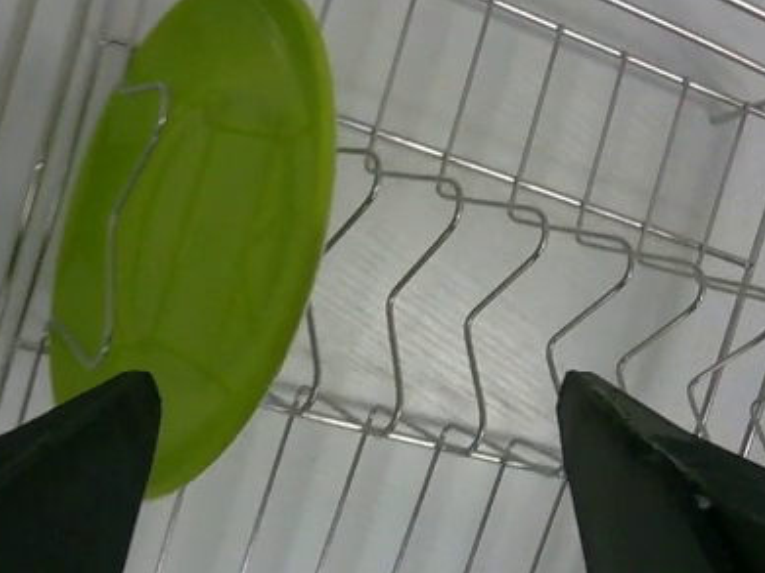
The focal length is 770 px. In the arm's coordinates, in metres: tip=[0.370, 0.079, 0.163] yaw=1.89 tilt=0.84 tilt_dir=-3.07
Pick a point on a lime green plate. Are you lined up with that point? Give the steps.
Lime green plate: at (192, 235)
Spot straight below the gripper: (256, 301)
Offset right in the image ≈ -0.026 m
Offset up in the image ≈ 0.026 m
Image right, in the arm's axes = (cos(yaw), sin(yaw)) = (cos(1.89), sin(1.89)) = (-0.314, 0.949)
Image up, in the arm's axes = (-sin(yaw), cos(yaw)) = (-0.949, -0.314)
Move = offset right × image right + offset up × image up = -0.026 × (-0.314, 0.949) + 0.026 × (-0.949, -0.314) = (-0.017, -0.033) m
New position = tip + move = (0.370, 0.079) + (-0.017, -0.033) = (0.353, 0.046) m
Distance to move = √((-0.017)² + (-0.033)²) = 0.037 m
Lined up (within 0.02 m)? 0.037 ≥ 0.02, so no
